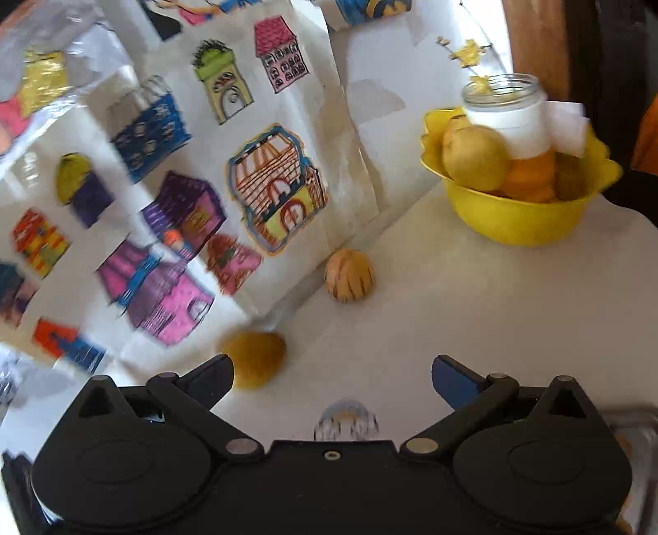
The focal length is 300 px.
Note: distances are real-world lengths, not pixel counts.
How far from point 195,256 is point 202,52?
15.9 centimetres

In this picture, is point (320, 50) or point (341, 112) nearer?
point (320, 50)

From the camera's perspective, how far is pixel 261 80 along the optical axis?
0.193m

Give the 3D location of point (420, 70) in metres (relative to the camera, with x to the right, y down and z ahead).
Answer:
(0.097, -0.230, 0.267)

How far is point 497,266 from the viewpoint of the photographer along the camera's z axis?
0.283m

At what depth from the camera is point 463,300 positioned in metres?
0.277

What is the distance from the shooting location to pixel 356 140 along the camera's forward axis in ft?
0.913

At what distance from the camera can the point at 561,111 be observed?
0.210m

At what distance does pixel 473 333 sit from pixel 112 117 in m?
0.332

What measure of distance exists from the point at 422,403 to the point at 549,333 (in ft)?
0.436

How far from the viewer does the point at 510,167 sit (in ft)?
0.713

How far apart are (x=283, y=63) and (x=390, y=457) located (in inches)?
9.94

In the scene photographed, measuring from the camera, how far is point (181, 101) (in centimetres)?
16.7

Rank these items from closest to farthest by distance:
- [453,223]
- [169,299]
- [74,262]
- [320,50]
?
[74,262] → [320,50] → [169,299] → [453,223]

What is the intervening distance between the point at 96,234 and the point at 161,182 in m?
0.062

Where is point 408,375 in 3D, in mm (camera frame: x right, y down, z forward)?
(67, 81, 256)

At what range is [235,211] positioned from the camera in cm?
24.1

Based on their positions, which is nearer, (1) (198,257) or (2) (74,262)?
(2) (74,262)

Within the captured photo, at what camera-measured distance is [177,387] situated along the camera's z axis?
82 mm

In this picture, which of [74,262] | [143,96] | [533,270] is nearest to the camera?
[143,96]

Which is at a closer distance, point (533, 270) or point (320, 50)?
point (320, 50)

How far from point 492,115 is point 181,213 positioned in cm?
25.9

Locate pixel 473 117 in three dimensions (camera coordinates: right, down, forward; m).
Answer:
(0.120, -0.139, 0.213)
